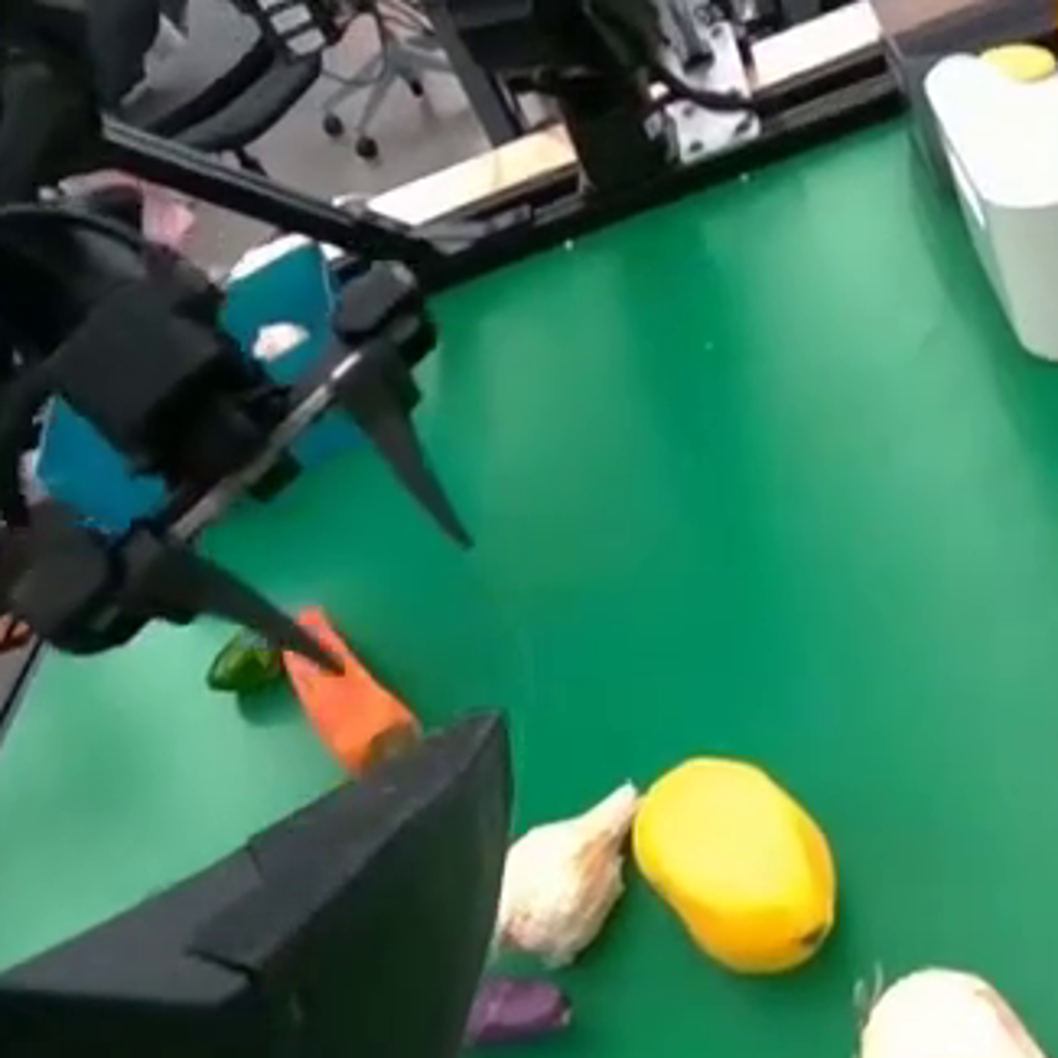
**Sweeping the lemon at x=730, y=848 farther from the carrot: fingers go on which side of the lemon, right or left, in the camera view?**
left

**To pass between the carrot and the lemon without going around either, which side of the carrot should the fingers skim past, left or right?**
right

